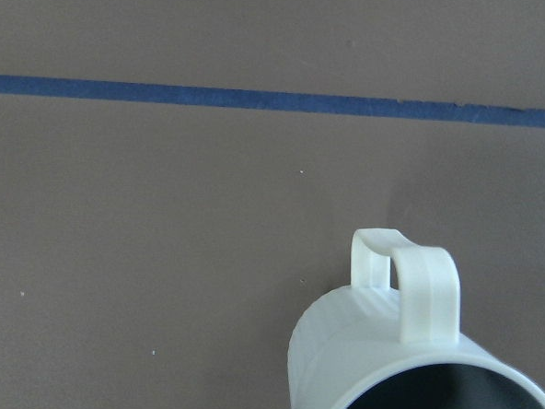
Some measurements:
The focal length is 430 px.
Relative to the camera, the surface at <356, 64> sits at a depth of two hundred thirty-one millimetres.
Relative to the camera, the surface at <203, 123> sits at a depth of two hundred thirty-two millimetres.
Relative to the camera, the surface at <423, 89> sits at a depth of two hundred thirty-two millimetres.
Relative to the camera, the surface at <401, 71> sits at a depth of two hundred thirty-one millimetres.
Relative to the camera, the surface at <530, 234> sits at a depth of two hundred thirty-five millimetres.
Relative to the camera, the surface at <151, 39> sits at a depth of two hundred thirty millimetres.
